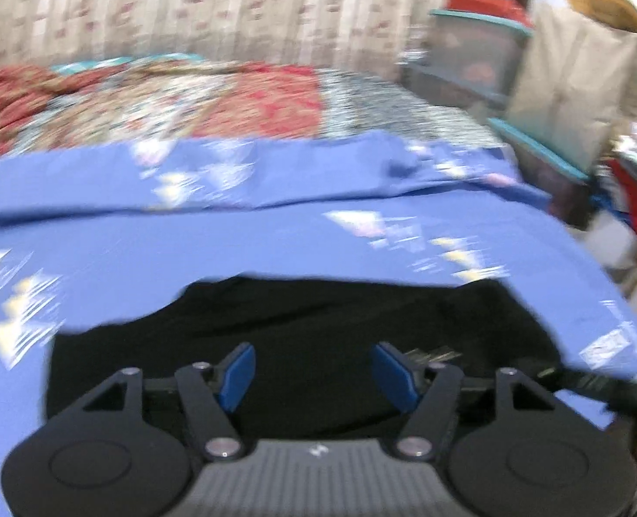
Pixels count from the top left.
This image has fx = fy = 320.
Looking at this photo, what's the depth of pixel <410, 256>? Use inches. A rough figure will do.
Approx. 18 inches.
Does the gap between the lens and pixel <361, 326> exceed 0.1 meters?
Yes.
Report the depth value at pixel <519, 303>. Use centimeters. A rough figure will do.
Approx. 33 centimeters.
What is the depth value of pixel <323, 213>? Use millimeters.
Approx. 504 millimeters.
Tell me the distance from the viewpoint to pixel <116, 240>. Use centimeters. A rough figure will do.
Approx. 39 centimeters.
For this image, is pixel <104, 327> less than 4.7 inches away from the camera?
No.
